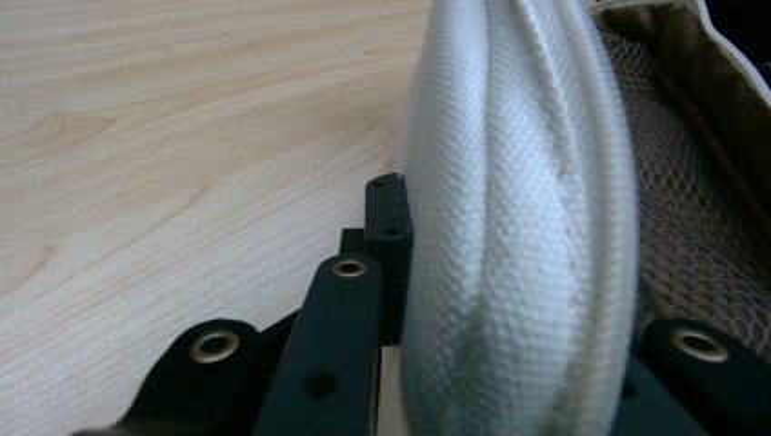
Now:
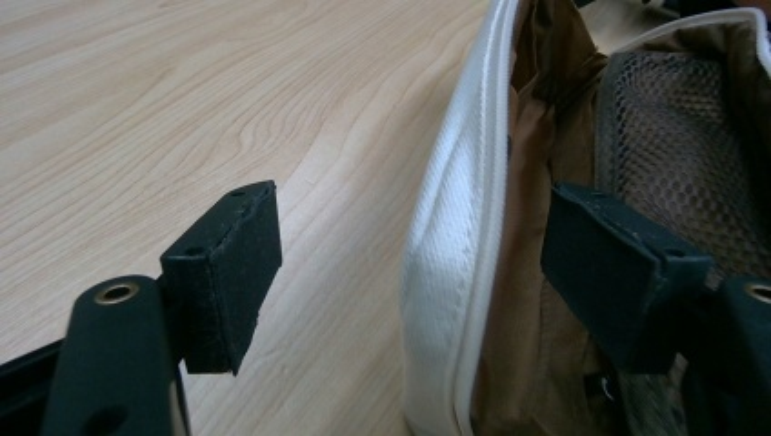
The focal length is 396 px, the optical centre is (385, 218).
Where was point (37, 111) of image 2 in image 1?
[270, 138]
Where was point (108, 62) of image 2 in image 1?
[326, 102]
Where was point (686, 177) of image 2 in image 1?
moved
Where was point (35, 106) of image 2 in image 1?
[269, 132]
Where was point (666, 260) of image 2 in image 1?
on the gripper
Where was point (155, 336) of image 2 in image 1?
on the gripper
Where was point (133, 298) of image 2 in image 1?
on the gripper
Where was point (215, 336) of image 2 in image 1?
on the gripper
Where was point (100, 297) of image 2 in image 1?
on the gripper
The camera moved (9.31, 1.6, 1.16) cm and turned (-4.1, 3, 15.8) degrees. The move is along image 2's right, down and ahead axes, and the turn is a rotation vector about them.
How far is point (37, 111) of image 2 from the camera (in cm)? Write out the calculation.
Same point in image 1: (270, 138)
Lens distortion: small
Without the rotation = (270, 138) rotated by (4.1, -3, -15.8) degrees = (223, 145)
Shift in x = 223 − 37 = 186 px
Pixels from centre = 223 − 385 = -162 px
Depth = (focal length × move right − pixels from centre × move ahead) / shift = (396 × 9.31 − (-162) × 1.16) / 186 = (3686.76 − (-187.92)) / 186 = 3874.68 / 186 = 20.8 cm
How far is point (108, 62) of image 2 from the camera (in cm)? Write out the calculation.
Same point in image 1: (326, 102)
Lens distortion: small
Without the rotation = (326, 102) rotated by (4.1, -3, -15.8) degrees = (269, 94)
Shift in x = 269 − 108 = 161 px
Pixels from centre = 269 − 385 = -116 px
Depth = (focal length × move right − pixels from centre × move ahead) / shift = (396 × 9.31 − (-116) × 1.16) / 161 = (3686.76 − (-134.56)) / 161 = 3821.32 / 161 = 23.7 cm
